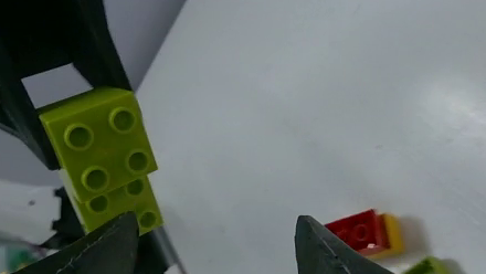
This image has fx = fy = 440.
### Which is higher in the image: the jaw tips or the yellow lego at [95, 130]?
the yellow lego at [95, 130]

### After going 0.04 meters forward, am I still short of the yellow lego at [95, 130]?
no

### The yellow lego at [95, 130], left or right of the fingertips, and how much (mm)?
left by 43

